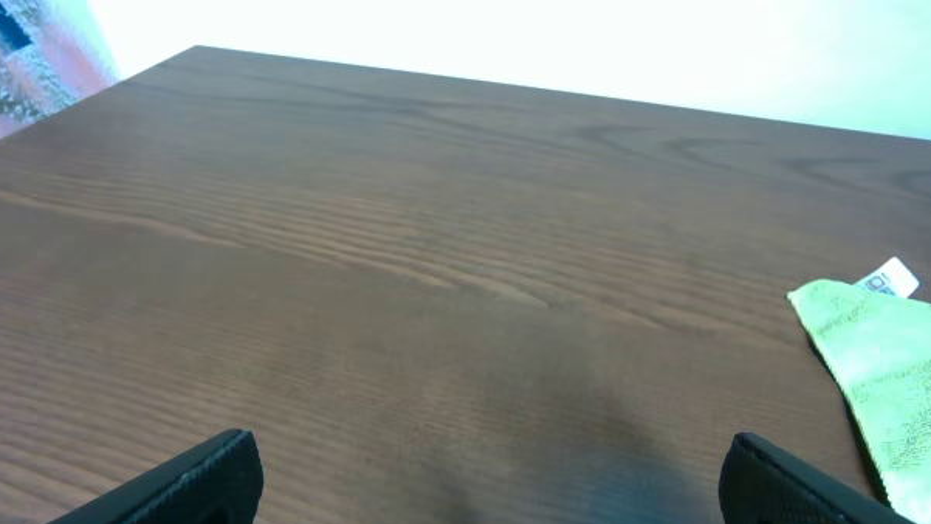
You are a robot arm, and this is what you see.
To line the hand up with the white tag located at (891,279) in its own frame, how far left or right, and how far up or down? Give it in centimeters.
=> Move the gripper 28.9cm right and 8.4cm down.
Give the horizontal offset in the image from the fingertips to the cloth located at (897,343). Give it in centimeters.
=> I'd say 22.9cm right.
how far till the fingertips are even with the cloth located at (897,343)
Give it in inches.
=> The cloth located at (897,343) is 6.4in ahead.
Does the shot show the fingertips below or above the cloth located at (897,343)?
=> In the shot, the fingertips are below the cloth located at (897,343).
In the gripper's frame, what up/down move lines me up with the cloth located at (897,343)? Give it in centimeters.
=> Move 8.1cm down.
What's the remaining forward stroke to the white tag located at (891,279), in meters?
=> The white tag located at (891,279): 0.249m.
